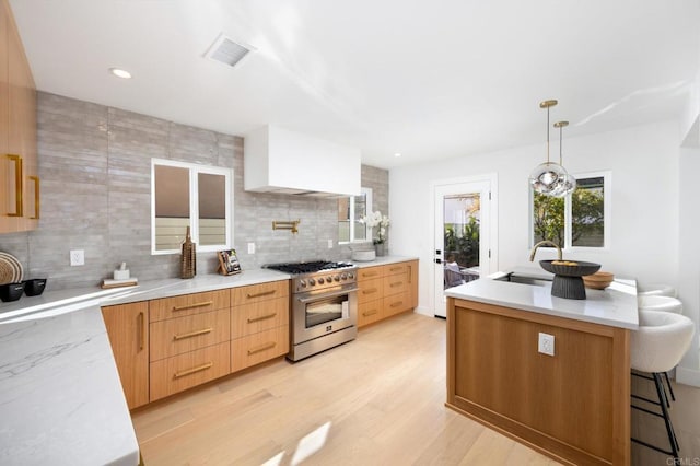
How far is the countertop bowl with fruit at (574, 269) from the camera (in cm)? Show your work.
Opposite edges: (539, 265), (600, 268)
Actual span ≈ 39.4 cm
Apparent span = √((600 − 539)² + (268 − 265)²) = 61 px
Focal length ≈ 300 px
Depth = focal length × actual span ÷ apparent span = 300 × 39.4 ÷ 61 = 193.8 cm
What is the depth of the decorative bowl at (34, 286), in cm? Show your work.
Opposite edges: (24, 286), (45, 286)
Actual span ≈ 14.7 cm
Apparent span = 45 − 24 = 21 px
Depth = focal length × actual span ÷ apparent span = 300 × 14.7 ÷ 21 = 210.0 cm
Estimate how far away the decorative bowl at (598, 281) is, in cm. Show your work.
Opposite edges: (585, 286), (614, 275)
Actual span ≈ 23.2 cm
Apparent span = √((614 − 585)² + (286 − 275)²) = 31 px
Depth = focal length × actual span ÷ apparent span = 300 × 23.2 ÷ 31 = 224.5 cm
